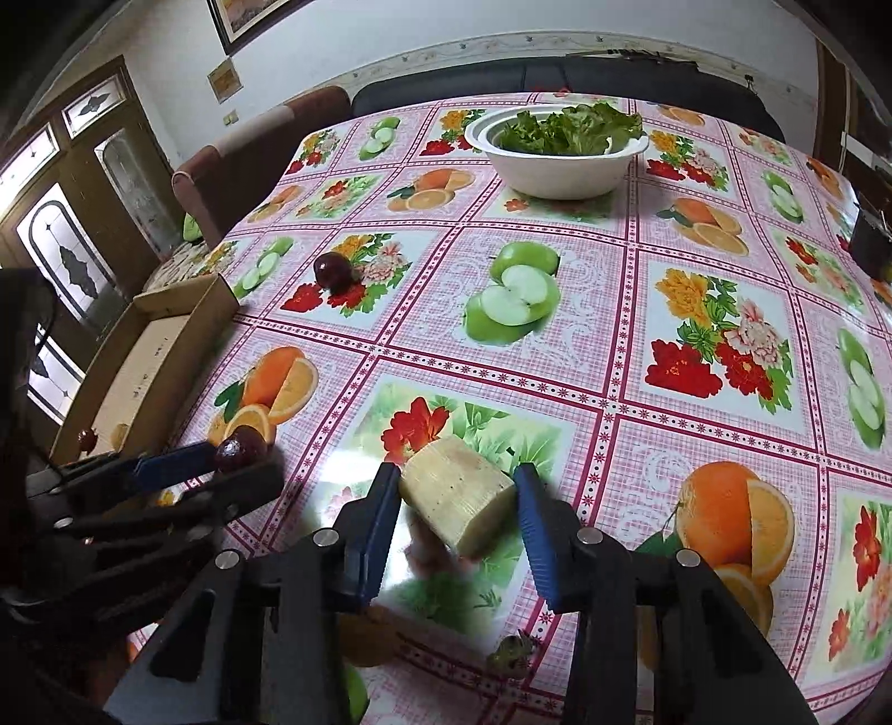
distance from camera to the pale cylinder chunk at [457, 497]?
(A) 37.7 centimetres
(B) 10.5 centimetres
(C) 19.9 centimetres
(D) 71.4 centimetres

(B)

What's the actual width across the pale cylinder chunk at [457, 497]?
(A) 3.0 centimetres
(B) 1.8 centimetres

(A)

